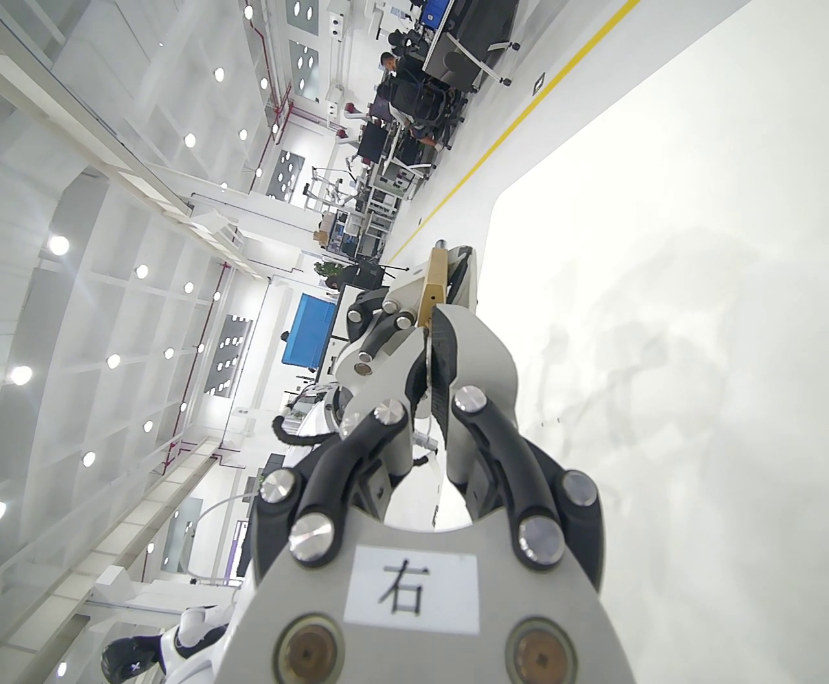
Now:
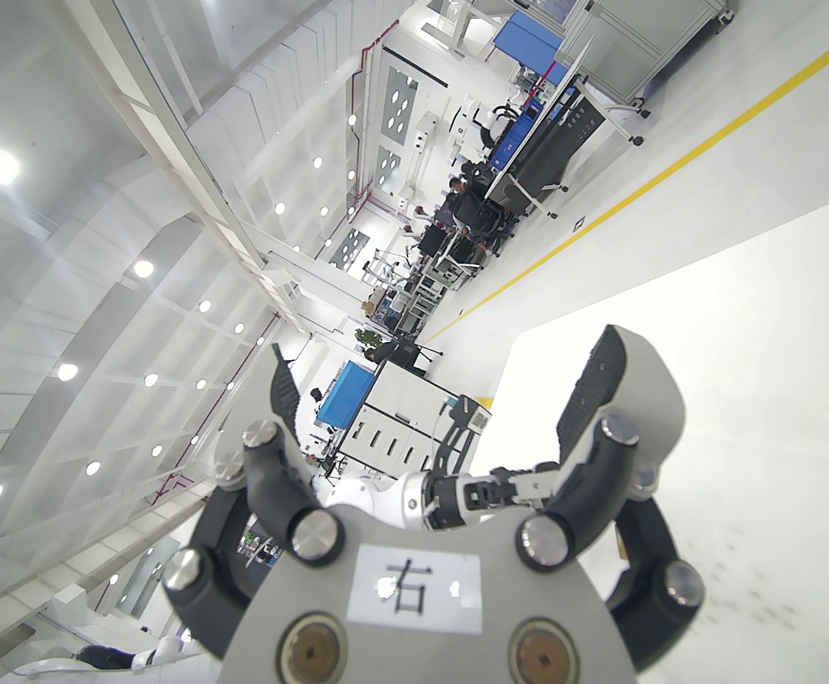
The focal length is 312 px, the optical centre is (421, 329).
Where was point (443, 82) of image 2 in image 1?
out of view
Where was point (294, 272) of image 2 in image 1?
[228, 212]
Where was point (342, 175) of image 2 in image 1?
[254, 86]
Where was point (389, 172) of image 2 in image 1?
[308, 73]
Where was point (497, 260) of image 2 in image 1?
[450, 153]
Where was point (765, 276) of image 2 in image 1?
out of view
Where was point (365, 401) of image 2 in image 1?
[332, 334]
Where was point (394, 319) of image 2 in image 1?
[352, 244]
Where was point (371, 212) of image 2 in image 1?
[299, 126]
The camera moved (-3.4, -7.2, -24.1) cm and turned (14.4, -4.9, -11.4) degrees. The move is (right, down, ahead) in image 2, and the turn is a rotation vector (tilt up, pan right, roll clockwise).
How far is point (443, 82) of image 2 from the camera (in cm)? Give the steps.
Match in image 1: out of view, so can't triangulate
Estimated depth ≈ 487.6 cm
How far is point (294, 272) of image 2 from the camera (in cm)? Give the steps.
Match in image 1: (228, 212)
Lens distortion: too large to triangulate
Estimated depth ≈ 480.4 cm
